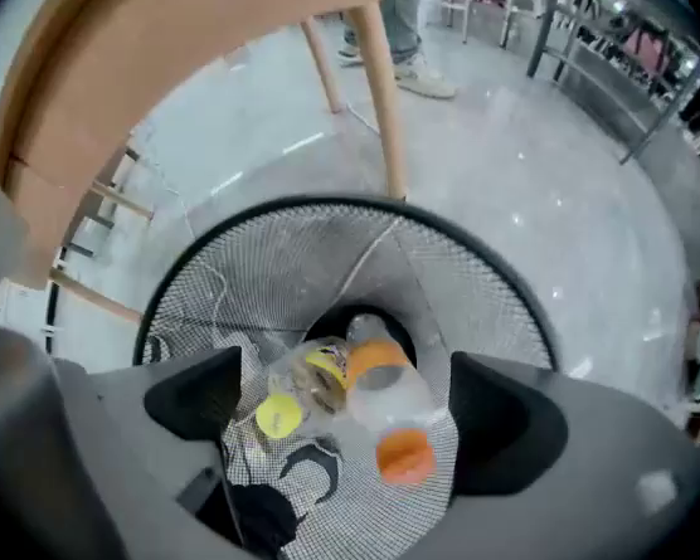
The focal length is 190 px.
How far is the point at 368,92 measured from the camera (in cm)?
46.9

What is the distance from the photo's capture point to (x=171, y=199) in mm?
530

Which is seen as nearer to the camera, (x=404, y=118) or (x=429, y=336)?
(x=429, y=336)

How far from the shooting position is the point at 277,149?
472mm

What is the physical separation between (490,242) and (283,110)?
2.576ft

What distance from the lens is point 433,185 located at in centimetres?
37.1

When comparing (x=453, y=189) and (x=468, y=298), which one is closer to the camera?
(x=468, y=298)

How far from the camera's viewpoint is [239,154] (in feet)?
1.655

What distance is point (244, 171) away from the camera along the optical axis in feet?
1.560

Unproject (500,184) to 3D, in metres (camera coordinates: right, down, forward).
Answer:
(0.356, -0.215, 0.348)

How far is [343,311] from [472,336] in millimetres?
234

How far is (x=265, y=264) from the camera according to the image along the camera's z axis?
1.275ft

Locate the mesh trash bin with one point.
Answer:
(275, 276)

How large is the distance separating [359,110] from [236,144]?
0.455 m

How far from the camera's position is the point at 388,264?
1.150 ft

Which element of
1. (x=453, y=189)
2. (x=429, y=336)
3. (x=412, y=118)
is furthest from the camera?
(x=412, y=118)

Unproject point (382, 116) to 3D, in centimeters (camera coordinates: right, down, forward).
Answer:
(4.7, -22.8, 21.1)

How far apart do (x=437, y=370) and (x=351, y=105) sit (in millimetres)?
742
